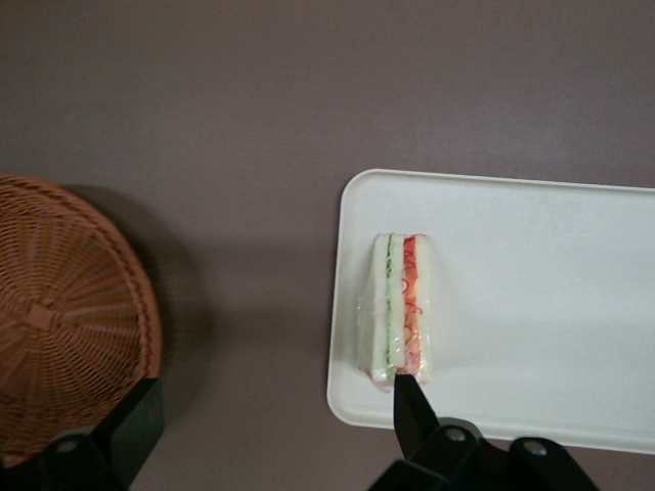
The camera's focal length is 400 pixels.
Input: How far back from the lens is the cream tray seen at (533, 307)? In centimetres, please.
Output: About 39.7 cm from the camera.
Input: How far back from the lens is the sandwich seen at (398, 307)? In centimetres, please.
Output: About 34.5 cm from the camera.
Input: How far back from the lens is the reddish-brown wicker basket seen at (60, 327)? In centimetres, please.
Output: About 42.0 cm from the camera.
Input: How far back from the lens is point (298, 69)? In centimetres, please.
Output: About 38.4 cm from the camera.
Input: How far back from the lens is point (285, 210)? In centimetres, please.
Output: About 40.4 cm from the camera.
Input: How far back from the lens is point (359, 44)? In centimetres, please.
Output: About 37.7 cm from the camera.
